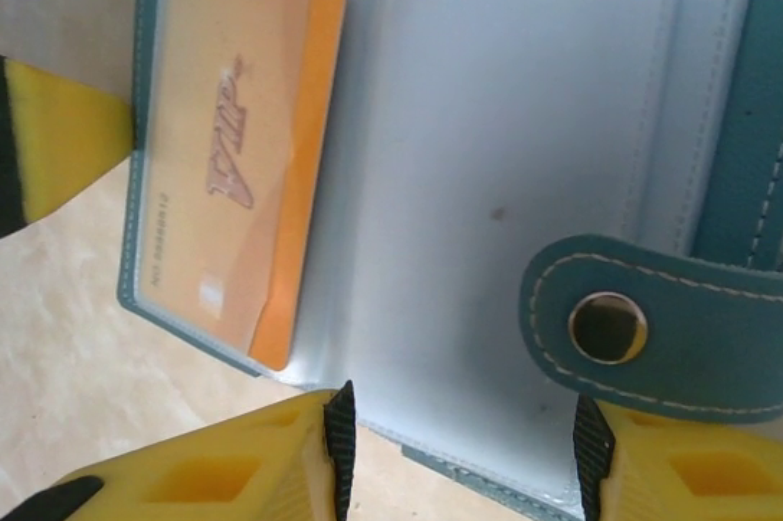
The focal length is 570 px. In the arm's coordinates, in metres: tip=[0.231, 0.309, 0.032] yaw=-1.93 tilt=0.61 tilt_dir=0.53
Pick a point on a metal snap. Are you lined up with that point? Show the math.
Metal snap: at (608, 327)
Spot straight below the gripper: (502, 384)
Offset right in the picture ~ 0.025 m
Offset up in the picture ~ 0.019 m
Picture right, in the arm's axes = (cos(yaw), sin(yaw)) = (cos(-1.93), sin(-1.93)) = (-0.352, -0.936)
Picture up, in the arm's axes = (-sin(yaw), cos(yaw)) = (0.936, -0.352)
Move = offset right * picture right + offset up * picture up = 0.025 * (-0.352, -0.936) + 0.019 * (0.936, -0.352) = (0.009, -0.030) m
New position = tip + move = (0.231, 0.309) + (0.009, -0.030) = (0.240, 0.279) m
Distance to move = sqrt(0.009**2 + (-0.030)**2) = 0.031 m
Lined up (within 0.02 m)? 0.031 >= 0.02, so no
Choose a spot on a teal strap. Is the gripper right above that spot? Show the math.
Teal strap: at (677, 320)
Spot straight below the gripper: (502, 384)
Offset right in the picture ~ 0.033 m
Offset up in the picture ~ 0.021 m
Picture right, in the arm's axes = (cos(yaw), sin(yaw)) = (cos(-1.93), sin(-1.93)) = (-0.352, -0.936)
Picture up, in the arm's axes = (-sin(yaw), cos(yaw)) = (0.936, -0.352)
Move = offset right * picture right + offset up * picture up = 0.033 * (-0.352, -0.936) + 0.021 * (0.936, -0.352) = (0.008, -0.038) m
New position = tip + move = (0.231, 0.309) + (0.008, -0.038) = (0.239, 0.271) m
Distance to move = sqrt(0.008**2 + (-0.038)**2) = 0.039 m
Lined up (within 0.02 m)? 0.039 >= 0.02, so no
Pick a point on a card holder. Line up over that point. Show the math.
Card holder: at (518, 140)
Spot straight below the gripper: (502, 384)
Offset right in the picture ~ 0.004 m
Offset up in the picture ~ 0.045 m
Picture right, in the arm's axes = (cos(yaw), sin(yaw)) = (cos(-1.93), sin(-1.93)) = (-0.352, -0.936)
Picture up, in the arm's axes = (-sin(yaw), cos(yaw)) = (0.936, -0.352)
Move = offset right * picture right + offset up * picture up = 0.004 * (-0.352, -0.936) + 0.045 * (0.936, -0.352) = (0.041, -0.020) m
New position = tip + move = (0.231, 0.309) + (0.041, -0.020) = (0.272, 0.289) m
Distance to move = sqrt(0.041**2 + (-0.020)**2) = 0.046 m
Lined up before the move (within 0.02 m)? 0.046 >= 0.02, so no
